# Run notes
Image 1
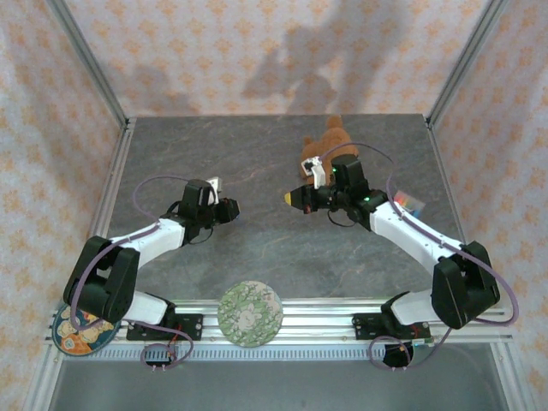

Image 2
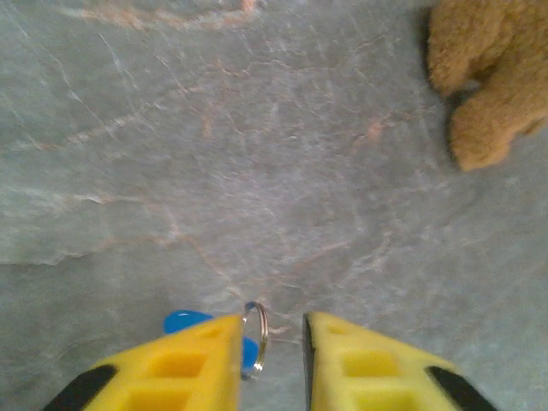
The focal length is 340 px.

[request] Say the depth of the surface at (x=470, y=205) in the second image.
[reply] 28.6cm
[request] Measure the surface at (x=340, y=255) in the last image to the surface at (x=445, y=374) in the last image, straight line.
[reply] 13.7cm
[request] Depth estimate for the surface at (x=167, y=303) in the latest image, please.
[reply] 14.1cm
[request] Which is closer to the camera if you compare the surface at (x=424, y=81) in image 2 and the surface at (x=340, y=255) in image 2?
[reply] the surface at (x=340, y=255) in image 2
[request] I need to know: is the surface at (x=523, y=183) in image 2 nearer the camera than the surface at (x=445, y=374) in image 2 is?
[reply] no
